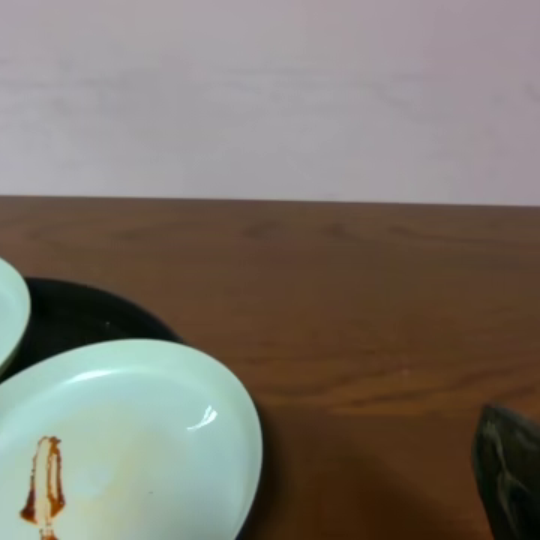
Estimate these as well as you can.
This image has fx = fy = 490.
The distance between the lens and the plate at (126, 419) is 28.5cm.
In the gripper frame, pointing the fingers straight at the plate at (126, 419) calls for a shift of 6.0cm to the left and 12.8cm down.
